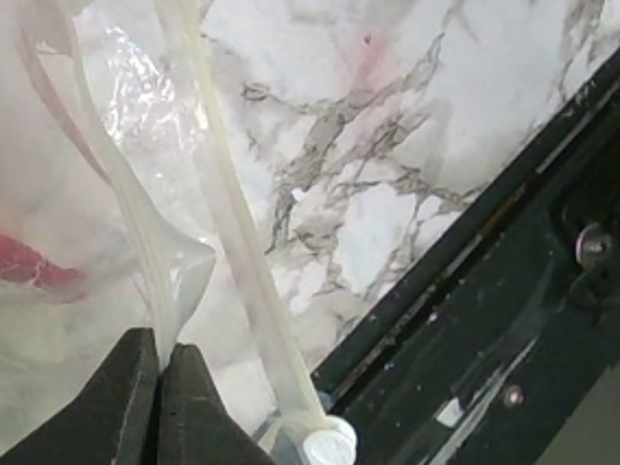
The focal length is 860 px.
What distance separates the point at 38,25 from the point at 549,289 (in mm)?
320

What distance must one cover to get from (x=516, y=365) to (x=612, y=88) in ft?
0.557

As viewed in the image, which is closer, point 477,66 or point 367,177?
point 367,177

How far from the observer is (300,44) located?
0.390 meters

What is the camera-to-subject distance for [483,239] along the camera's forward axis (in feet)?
1.550

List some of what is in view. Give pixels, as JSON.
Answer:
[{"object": "zipper", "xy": [221, 191]}]

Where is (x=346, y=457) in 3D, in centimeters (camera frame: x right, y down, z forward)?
(1.0, 6.6, 25.1)

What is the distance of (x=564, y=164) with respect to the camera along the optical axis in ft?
1.639

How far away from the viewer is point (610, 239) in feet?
1.687

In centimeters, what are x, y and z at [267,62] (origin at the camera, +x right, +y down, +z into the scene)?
(-2.0, -7.5, 38.1)

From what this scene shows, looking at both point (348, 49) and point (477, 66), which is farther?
point (477, 66)

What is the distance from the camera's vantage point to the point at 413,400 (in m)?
0.450

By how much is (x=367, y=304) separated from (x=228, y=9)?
157 mm

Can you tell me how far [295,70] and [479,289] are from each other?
0.531ft

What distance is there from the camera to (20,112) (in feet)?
0.978

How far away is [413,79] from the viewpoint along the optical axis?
1.416 ft

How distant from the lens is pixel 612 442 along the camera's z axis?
1.785ft

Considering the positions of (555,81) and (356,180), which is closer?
(356,180)
